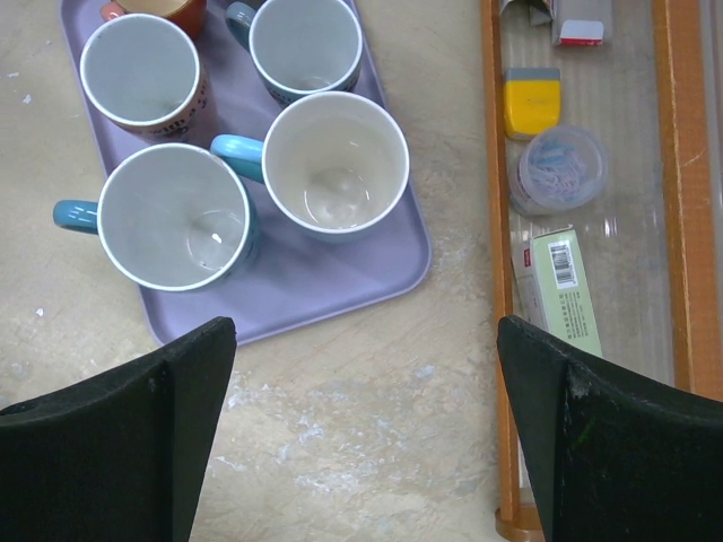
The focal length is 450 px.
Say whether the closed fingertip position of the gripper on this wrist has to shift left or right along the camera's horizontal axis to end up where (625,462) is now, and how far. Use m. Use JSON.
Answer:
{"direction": "right", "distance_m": 0.045}

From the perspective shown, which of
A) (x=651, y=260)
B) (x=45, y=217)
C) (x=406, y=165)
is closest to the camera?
(x=406, y=165)

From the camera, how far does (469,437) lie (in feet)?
1.156

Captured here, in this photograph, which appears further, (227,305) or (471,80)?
(471,80)

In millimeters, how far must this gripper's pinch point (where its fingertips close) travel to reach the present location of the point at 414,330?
209

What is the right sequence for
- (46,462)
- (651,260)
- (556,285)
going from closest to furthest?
1. (46,462)
2. (556,285)
3. (651,260)

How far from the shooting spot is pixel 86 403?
7.7 centimetres

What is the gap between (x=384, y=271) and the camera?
13.83 inches

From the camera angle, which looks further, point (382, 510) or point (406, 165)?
point (382, 510)

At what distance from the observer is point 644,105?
1.233 ft

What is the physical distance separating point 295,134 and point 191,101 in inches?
2.52

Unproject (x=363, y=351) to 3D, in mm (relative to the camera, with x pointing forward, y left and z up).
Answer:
(350, 5, -59)

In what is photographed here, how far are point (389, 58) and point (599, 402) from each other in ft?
1.144

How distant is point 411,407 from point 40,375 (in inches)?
11.17

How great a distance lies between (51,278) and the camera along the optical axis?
0.334m

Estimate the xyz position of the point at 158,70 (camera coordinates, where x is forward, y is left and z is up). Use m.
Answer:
(0.298, 0.143, 0.140)

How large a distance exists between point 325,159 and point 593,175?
0.196 m

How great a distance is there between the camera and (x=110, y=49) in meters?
0.267

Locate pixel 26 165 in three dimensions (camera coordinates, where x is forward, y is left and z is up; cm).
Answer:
(33.7, 26.4, 8.6)

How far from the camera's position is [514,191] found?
34.0 cm

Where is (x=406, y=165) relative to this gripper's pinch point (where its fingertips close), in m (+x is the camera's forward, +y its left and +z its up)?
(0.101, -0.022, 0.079)

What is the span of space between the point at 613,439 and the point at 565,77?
1.230 ft

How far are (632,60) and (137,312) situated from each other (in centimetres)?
45.8

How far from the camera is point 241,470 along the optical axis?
337 millimetres

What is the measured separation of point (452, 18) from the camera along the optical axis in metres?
0.371

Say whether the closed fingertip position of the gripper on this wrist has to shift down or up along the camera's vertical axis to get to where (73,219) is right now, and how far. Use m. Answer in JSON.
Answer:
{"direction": "up", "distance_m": 0.048}

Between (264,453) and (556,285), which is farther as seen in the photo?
(264,453)
